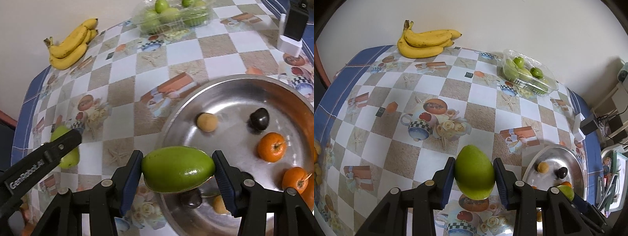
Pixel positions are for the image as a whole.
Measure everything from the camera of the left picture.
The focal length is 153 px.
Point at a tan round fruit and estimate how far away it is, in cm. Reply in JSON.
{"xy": [207, 122], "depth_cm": 19.6}
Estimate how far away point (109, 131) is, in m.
0.254
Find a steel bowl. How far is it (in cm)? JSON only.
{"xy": [229, 90], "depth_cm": 20.3}
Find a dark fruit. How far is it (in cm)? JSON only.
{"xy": [259, 119], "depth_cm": 17.6}
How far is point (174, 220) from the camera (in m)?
0.146
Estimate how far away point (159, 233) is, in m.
0.167
